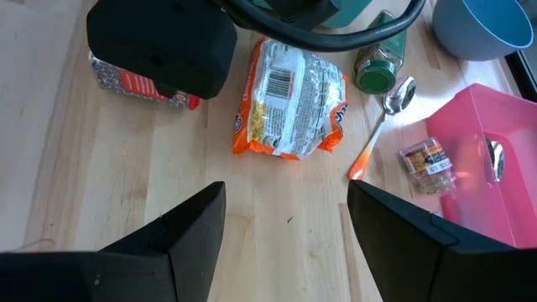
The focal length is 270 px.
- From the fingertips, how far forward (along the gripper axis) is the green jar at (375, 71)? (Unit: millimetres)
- The green jar at (375, 71) is 228 millimetres ahead.
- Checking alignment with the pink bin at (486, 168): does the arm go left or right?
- I'm going with right.
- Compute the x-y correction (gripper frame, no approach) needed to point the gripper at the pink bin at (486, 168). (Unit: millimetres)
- The alignment correction needed for the pink bin at (486, 168) in the end effector's frame is 215 millimetres to the right and 61 millimetres down.
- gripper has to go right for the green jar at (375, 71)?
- Yes.
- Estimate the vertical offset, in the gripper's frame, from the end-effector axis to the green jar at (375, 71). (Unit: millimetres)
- The TCP, moving up or down in the gripper's frame to center on the green jar at (375, 71), needs to go 29 millimetres up.
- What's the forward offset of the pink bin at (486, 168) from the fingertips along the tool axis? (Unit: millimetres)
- About 159 millimetres along the axis.
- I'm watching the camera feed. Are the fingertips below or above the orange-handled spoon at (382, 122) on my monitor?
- The fingertips appear below the orange-handled spoon at (382, 122) in the picture.
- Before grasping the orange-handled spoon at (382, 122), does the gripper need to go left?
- No.
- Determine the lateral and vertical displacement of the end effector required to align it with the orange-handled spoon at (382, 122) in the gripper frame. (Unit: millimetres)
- Shift 129 millimetres to the right and 30 millimetres down.
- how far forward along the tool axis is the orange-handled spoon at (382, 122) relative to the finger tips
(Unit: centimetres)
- Estimated 22.6 centimetres.
